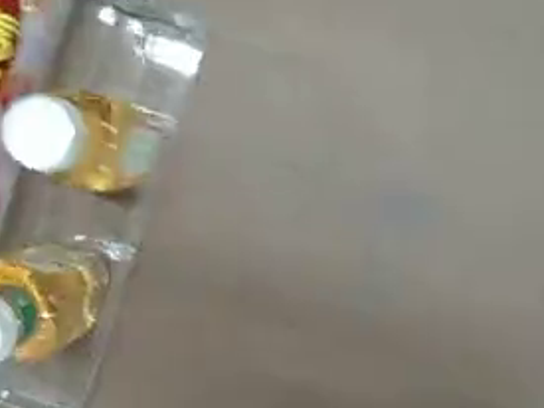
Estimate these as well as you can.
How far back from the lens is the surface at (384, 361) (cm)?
55.6
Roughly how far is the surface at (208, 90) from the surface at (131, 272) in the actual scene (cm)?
14.5
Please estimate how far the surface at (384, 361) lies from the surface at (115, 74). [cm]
28.6
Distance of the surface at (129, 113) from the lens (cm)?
47.4
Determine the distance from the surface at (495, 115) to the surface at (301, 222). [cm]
15.6
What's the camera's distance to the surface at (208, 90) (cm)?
55.9
